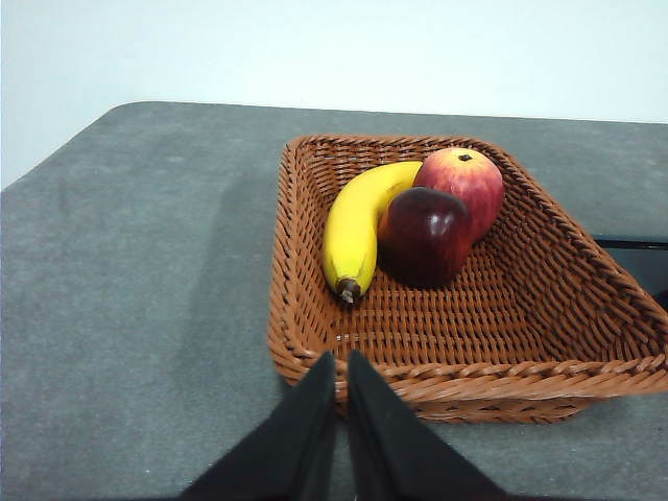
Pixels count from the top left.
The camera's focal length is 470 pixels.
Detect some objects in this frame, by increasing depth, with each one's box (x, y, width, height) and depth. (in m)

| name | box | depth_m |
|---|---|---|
| brown wicker basket | [268, 135, 400, 287] | 0.296 |
| dark red apple | [378, 187, 94, 100] | 0.300 |
| yellow banana | [323, 161, 99, 143] | 0.308 |
| dark red apple | [413, 147, 91, 95] | 0.341 |

